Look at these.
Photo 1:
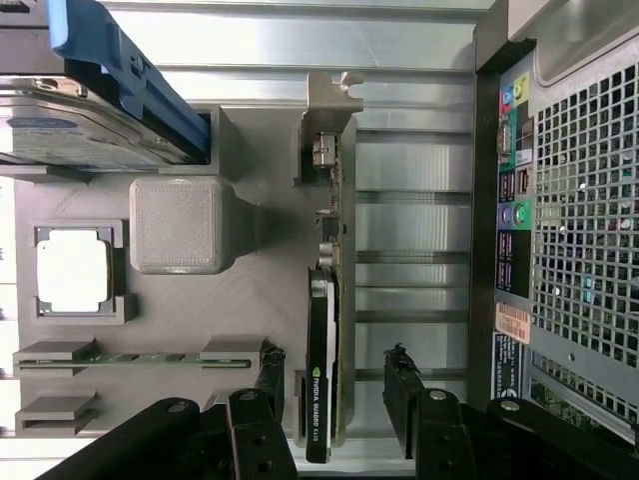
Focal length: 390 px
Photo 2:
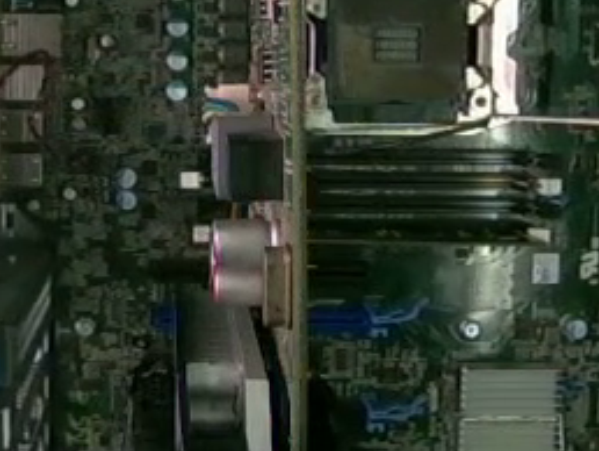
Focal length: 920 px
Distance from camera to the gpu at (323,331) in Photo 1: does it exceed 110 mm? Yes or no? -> yes
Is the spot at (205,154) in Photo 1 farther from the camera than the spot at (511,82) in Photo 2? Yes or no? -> no
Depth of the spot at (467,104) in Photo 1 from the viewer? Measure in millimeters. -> approx. 257 mm
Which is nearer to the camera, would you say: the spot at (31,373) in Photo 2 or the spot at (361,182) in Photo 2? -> the spot at (31,373) in Photo 2
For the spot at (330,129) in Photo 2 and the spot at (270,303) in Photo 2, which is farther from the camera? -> the spot at (330,129) in Photo 2
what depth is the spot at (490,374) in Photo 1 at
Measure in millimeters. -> approx. 249 mm
